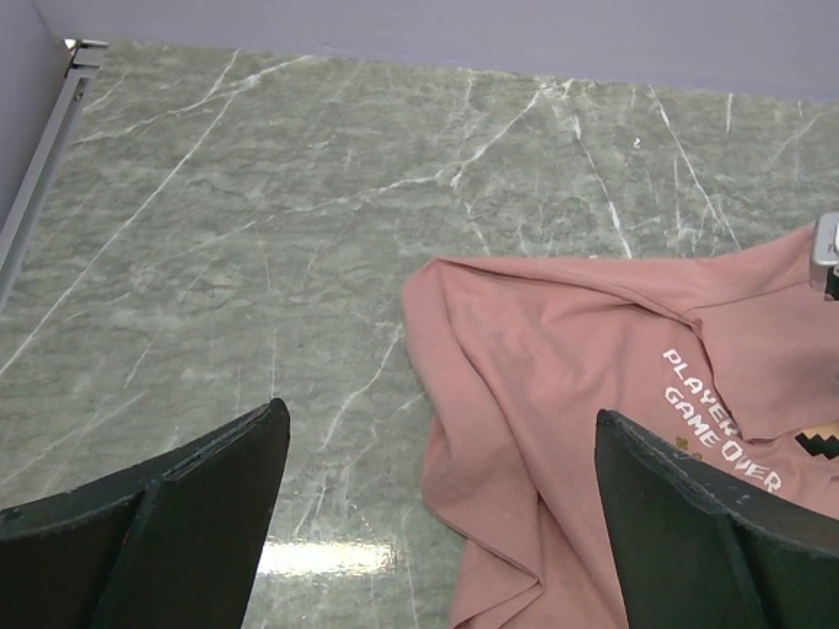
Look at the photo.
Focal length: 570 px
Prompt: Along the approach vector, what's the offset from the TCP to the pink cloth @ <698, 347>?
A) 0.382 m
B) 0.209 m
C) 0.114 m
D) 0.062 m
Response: B) 0.209 m

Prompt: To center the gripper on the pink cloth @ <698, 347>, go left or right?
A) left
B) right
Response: B) right

